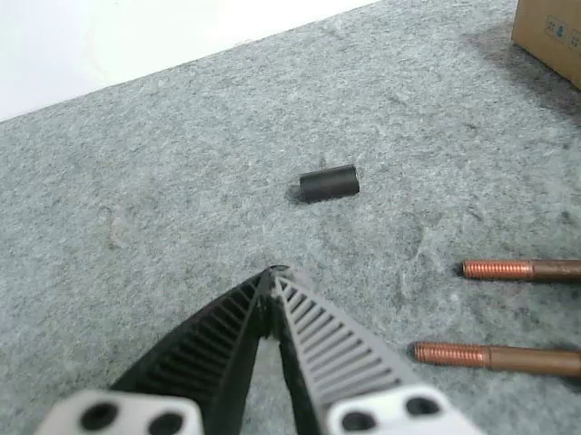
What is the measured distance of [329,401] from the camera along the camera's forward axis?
0.079m

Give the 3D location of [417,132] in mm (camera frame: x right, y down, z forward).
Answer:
(84, -56, 272)

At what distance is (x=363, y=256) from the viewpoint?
8.64 inches

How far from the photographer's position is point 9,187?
0.344 metres

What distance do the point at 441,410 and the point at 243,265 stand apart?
17.0 cm

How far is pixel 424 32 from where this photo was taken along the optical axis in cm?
35.2

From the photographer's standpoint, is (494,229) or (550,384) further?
(494,229)

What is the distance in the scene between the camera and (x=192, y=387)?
8.4 centimetres

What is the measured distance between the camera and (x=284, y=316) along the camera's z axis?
109mm

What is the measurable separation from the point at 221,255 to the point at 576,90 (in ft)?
0.820

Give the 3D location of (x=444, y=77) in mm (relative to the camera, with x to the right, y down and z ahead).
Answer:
(114, -104, 305)

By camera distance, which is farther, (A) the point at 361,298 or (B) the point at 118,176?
(B) the point at 118,176

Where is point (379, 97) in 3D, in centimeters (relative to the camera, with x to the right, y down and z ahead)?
(6.7, -9.0, 30.7)

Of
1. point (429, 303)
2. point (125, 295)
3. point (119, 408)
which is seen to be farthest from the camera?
point (125, 295)

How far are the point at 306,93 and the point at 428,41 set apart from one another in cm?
11.3

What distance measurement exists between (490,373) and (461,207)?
0.294 ft

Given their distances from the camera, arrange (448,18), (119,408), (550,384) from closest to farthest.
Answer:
(119,408) → (550,384) → (448,18)

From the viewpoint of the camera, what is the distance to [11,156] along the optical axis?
0.378 m

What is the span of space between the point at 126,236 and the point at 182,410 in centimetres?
22.0

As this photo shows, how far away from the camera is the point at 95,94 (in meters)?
0.418

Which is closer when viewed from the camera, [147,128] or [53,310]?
[53,310]

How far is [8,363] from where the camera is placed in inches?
8.93

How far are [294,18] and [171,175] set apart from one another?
0.715 feet
